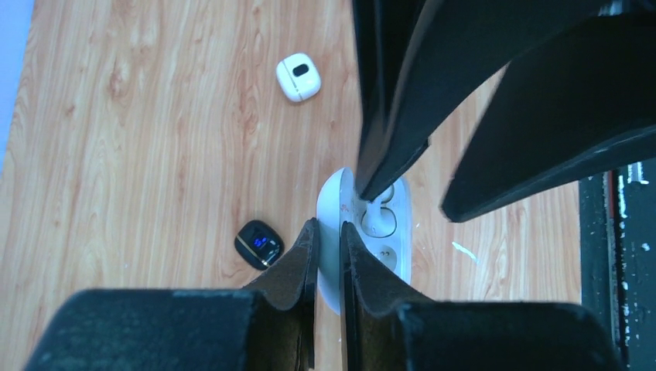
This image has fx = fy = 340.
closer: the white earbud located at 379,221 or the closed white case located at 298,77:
The white earbud
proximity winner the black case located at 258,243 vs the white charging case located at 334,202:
The white charging case
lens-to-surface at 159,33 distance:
0.44 m
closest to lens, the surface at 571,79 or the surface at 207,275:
The surface at 571,79
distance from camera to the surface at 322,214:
0.14 m
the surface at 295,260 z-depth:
0.10 m
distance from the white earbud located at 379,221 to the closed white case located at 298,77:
0.27 m
